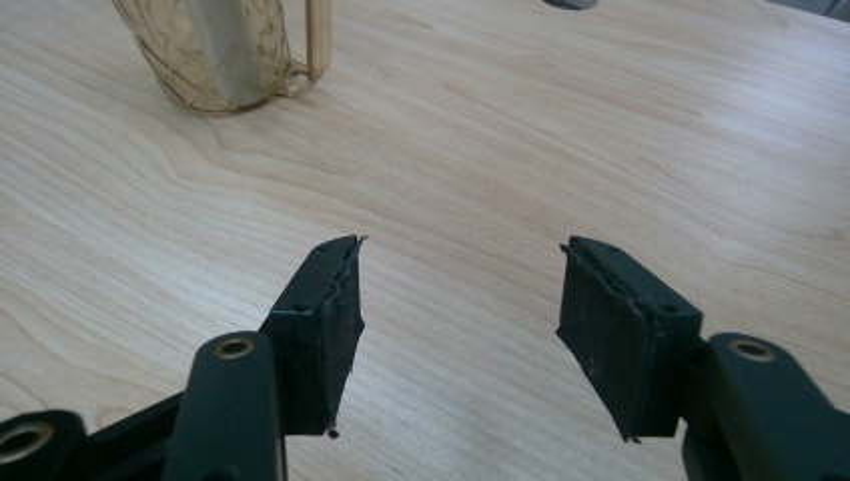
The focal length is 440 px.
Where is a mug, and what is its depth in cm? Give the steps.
Location: (213, 45)
Opposite edges: (145, 56), (329, 56)
Size in pixels = 329 - 145 = 184 px
Actual size ~ 9.0 cm
Depth = focal length * actual size / size in pixels = 440 * 9.0 / 184 = 21.5 cm
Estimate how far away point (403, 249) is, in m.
0.188
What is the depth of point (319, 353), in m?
0.072
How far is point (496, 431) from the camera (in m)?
0.147
